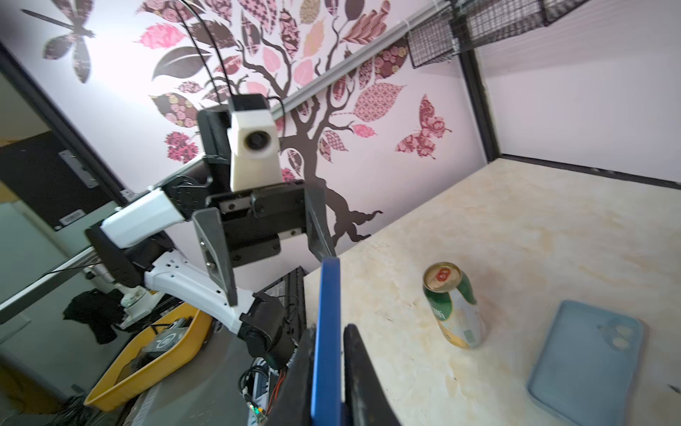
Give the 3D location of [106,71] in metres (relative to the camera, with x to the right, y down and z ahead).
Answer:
(-0.555, -0.302, 0.591)

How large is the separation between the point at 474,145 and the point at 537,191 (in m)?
0.282

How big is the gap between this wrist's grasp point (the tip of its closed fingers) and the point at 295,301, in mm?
620

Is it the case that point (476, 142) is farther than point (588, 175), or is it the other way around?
point (476, 142)

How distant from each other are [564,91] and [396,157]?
40.1 centimetres

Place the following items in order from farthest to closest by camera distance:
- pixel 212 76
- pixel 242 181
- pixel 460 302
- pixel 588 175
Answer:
pixel 212 76 → pixel 588 175 → pixel 460 302 → pixel 242 181

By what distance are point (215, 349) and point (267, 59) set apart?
76.3cm

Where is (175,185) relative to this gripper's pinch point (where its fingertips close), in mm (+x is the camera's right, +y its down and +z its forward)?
(-200, -71, 215)

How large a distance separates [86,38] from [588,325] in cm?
108.9

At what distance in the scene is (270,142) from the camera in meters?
0.198

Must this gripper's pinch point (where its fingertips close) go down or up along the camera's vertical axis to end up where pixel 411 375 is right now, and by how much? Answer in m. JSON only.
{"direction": "down", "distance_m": 0.202}

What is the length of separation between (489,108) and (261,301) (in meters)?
0.818

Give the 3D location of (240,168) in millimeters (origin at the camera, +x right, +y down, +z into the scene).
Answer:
(-82, -29, 218)

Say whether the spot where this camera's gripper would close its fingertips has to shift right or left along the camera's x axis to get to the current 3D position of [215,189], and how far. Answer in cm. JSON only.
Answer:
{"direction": "left", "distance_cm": 14.5}

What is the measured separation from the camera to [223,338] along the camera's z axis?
0.694 m

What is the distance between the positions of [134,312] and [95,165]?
797 mm

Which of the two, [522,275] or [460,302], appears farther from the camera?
[522,275]

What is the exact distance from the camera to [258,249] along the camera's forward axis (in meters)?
0.245

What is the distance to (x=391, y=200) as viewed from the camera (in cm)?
80.3

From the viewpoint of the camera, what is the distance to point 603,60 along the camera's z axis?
0.444 m

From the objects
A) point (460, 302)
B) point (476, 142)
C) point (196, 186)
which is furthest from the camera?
point (476, 142)

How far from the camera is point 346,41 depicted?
0.651m

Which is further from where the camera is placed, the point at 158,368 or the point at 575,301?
the point at 158,368

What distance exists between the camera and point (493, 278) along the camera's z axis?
1.419 feet

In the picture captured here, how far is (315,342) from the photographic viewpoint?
82mm

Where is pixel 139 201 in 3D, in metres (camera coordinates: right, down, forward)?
(-0.292, 0.000, 0.365)

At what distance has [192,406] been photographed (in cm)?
54.3
